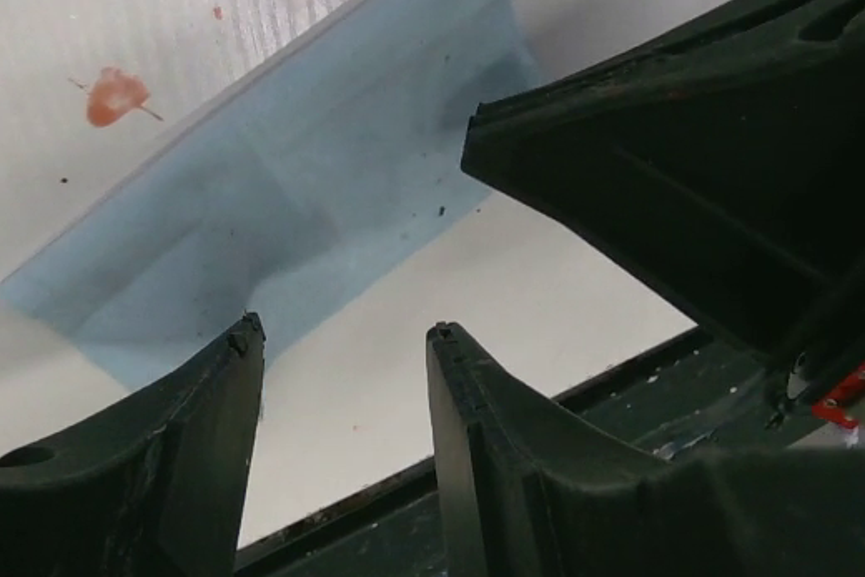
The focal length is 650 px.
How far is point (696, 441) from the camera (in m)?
0.326
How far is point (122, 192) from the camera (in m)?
0.143
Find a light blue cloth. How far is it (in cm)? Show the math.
Pixel: (323, 175)
Edge pixels: (85, 354), (517, 29)
Size in the image = sqrt((517 - 85)^2 + (354 - 29)^2) = 541 px
Actual size ≈ 13.5 cm
Distance from the camera = focal length * actual size / size in the image = 650 * 13.5 / 541 = 16.2 cm
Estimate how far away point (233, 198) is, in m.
0.156
